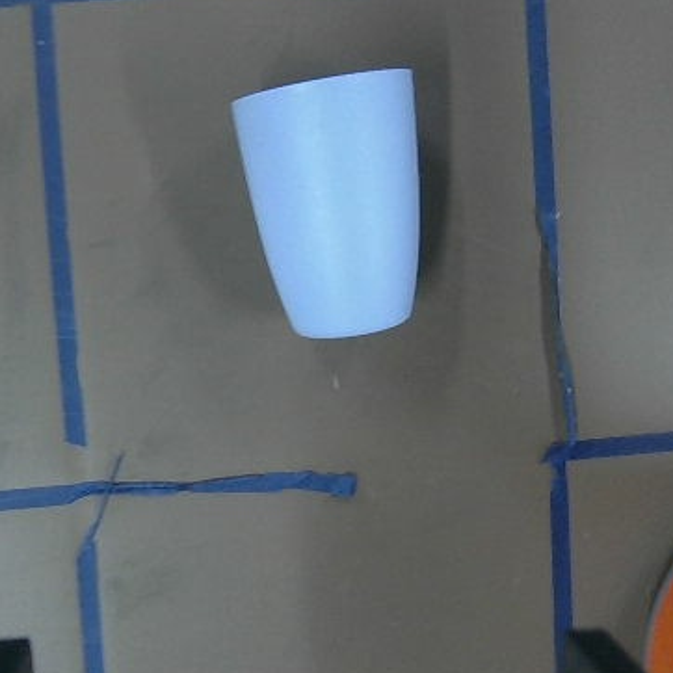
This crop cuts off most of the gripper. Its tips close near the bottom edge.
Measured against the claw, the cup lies right.
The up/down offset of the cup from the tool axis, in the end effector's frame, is 12.0 centimetres up.
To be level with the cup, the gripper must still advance 20.2 centimetres.
